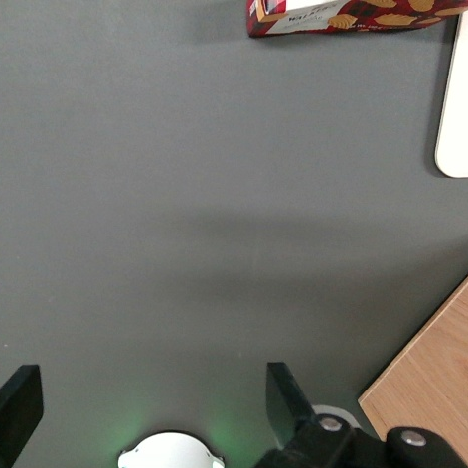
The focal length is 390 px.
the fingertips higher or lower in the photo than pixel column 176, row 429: higher
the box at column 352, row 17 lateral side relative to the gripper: right
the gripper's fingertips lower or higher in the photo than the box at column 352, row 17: lower
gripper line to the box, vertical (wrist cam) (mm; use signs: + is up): +256
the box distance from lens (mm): 424
